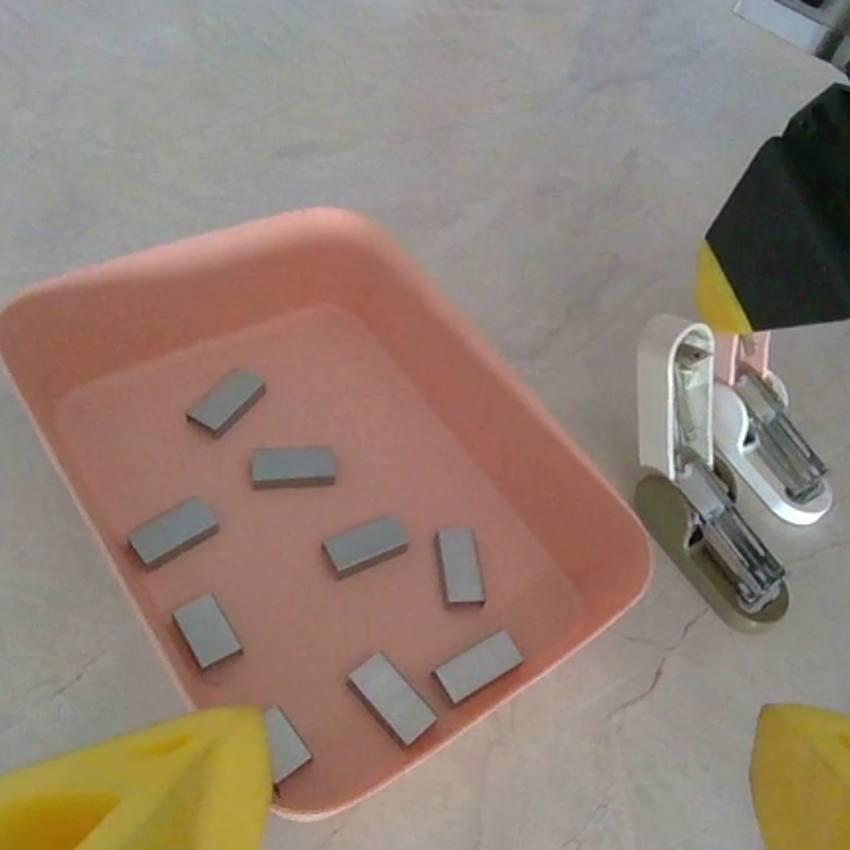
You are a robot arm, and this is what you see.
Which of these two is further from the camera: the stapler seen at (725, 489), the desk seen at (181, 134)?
Probably the desk.

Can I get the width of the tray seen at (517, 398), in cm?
13.4 centimetres wide.

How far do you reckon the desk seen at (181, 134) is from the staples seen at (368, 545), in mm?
~231 millimetres

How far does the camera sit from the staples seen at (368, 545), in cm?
The camera is 24.9 centimetres from the staples seen at (368, 545).

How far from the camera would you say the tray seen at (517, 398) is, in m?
Close to 0.255 metres.

